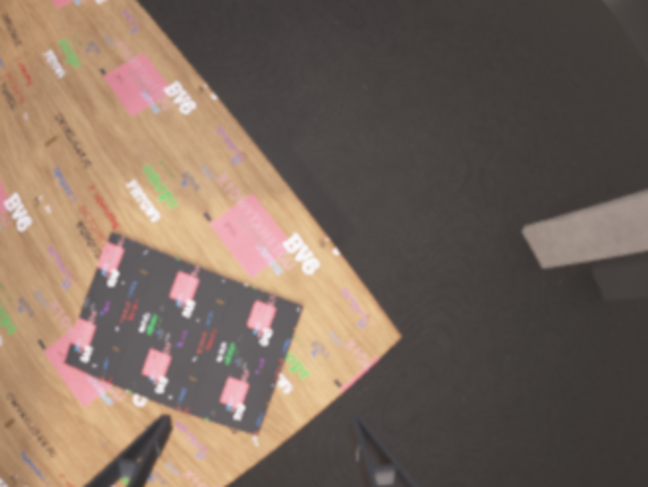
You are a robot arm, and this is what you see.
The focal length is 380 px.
- Project the fingertip-to-book seen at column 182, row 336 vector onto the approach axis: how long is it?
- Moving straight along its axis, the tool tip reaches the level of the book seen at column 182, row 336 after 238 mm.
- alignment move for the spot at column 194, row 152?
- For a straight-on approach to the spot at column 194, row 152, shift the end effector 93 mm to the left and 131 mm up.
- Estimate the distance from the fingertips to the spot at column 50, row 296.
- The separation between the fingertips and the spot at column 50, row 296 measures 335 mm.
- What's the approach-axis offset to the spot at column 225, row 194 from the fingertips?
- The forward distance from the fingertips along the gripper's axis to the spot at column 225, row 194 is 301 mm.
- How far is the spot at column 194, row 152 beyond where the jaws currently end, along the gripper axis?
- The axial distance from the jaws to the spot at column 194, row 152 is 306 mm.
